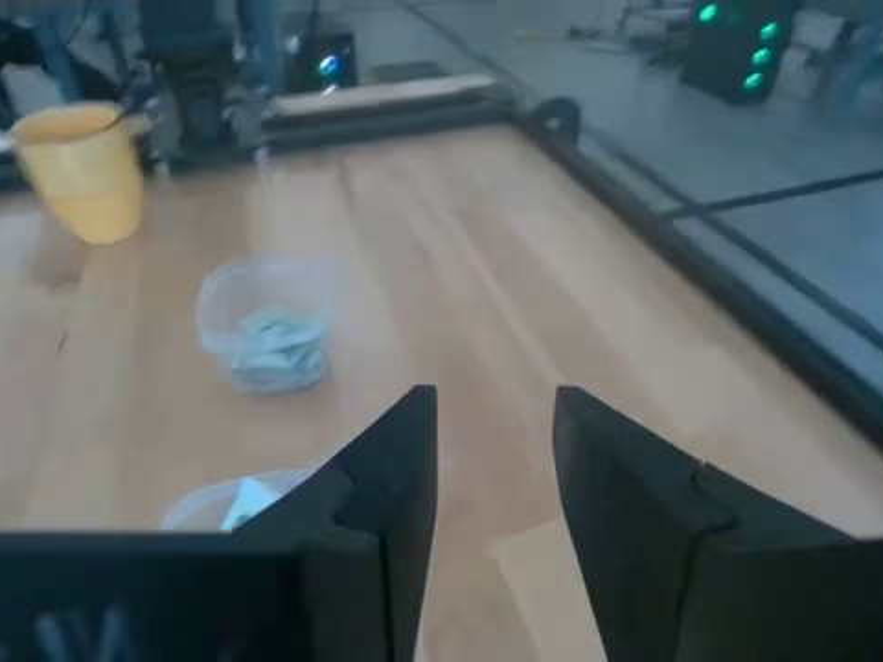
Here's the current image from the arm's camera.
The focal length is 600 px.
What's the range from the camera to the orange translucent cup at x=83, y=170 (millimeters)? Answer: 489
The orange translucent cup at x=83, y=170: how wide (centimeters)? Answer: 8.4
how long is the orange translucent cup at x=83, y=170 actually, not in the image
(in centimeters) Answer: 11.9
